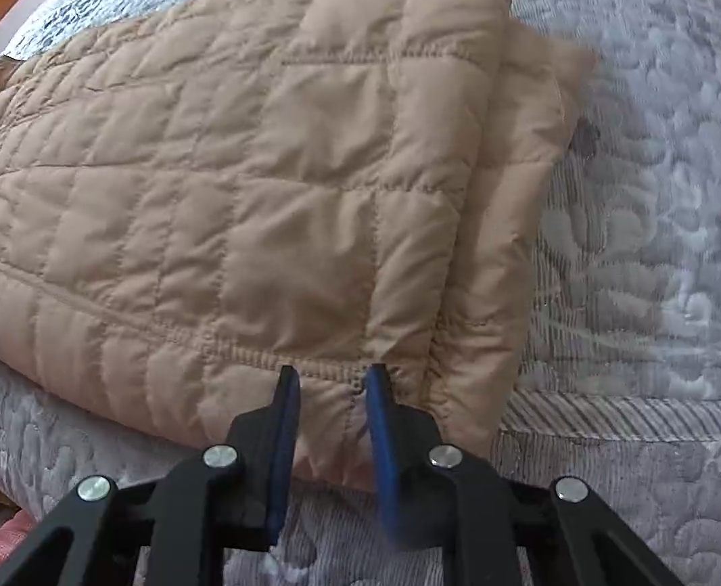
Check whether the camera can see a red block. No
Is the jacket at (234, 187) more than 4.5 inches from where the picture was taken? Yes
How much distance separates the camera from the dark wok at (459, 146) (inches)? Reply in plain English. I can't answer that: there isn't a dark wok in the photo.
